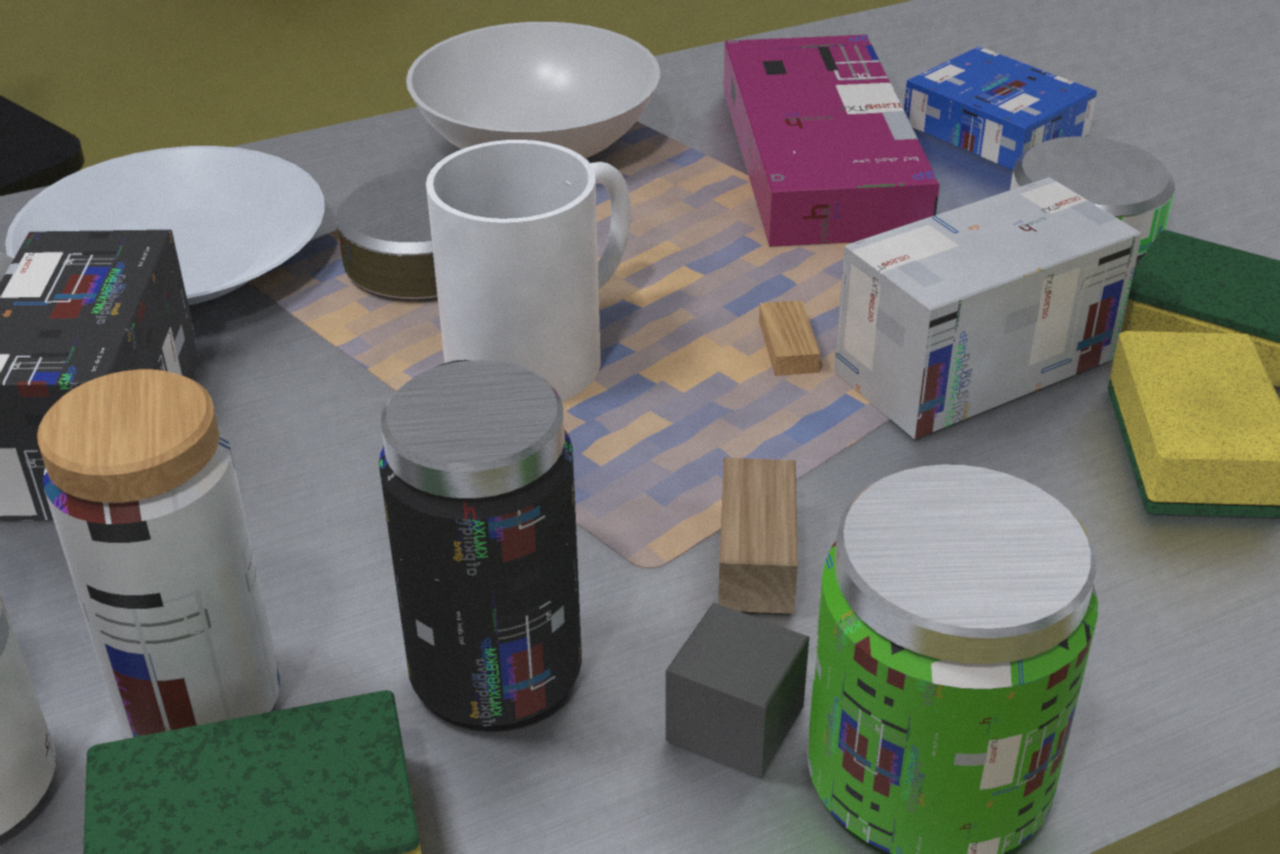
The z-distance from the camera to the box located at (x=825, y=140) is eighty-seven centimetres.
In this photo, of the jar located at (x=949, y=659) and the block located at (x=789, y=338), the one closer to the camera is the jar.
The spot at (x=562, y=716) has a depth from the camera of fifty-nine centimetres.
Of the spot at (x=139, y=460) and the spot at (x=766, y=50), the one with the larger depth is the spot at (x=766, y=50).
The spot at (x=702, y=234) is more remote from the camera than the spot at (x=674, y=537) by twenty centimetres.
The z-distance from the camera to the spot at (x=487, y=280) is sixty-nine centimetres.
The straight-line distance between the block located at (x=789, y=338) and the spot at (x=702, y=234) is twelve centimetres.
